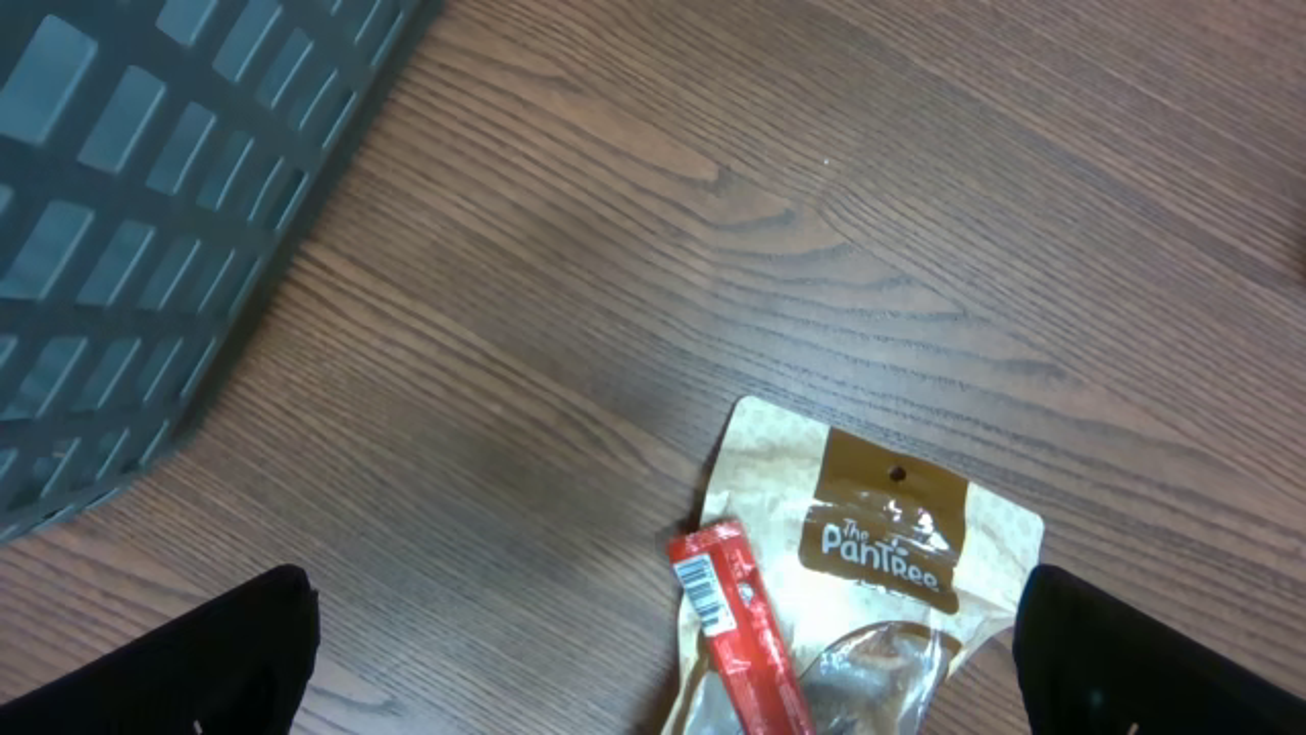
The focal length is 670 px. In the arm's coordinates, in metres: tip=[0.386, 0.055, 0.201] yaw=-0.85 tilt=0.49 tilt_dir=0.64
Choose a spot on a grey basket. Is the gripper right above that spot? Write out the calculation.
Grey basket: at (141, 205)
Where the gripper would land: (632, 457)
Error right in the picture ≈ -0.133 m
Error up in the picture ≈ 0.079 m
Picture right, in the arm's axes = (cos(yaw), sin(yaw)) = (cos(-0.85), sin(-0.85)) = (0.660, -0.751)
Picture up, in the arm's axes = (-sin(yaw), cos(yaw)) = (0.751, 0.660)
Move = error right × picture right + error up × picture up = -0.133 × (0.660, -0.751) + 0.079 × (0.751, 0.660) = (-0.028, 0.152) m
Target = tip + move = (0.386, 0.055) + (-0.028, 0.152) = (0.358, 0.207) m
Length of the move = √((-0.028)² + 0.152²) = 0.155 m
Lined up (within 0.02 m)? 0.155 ≥ 0.02, so no
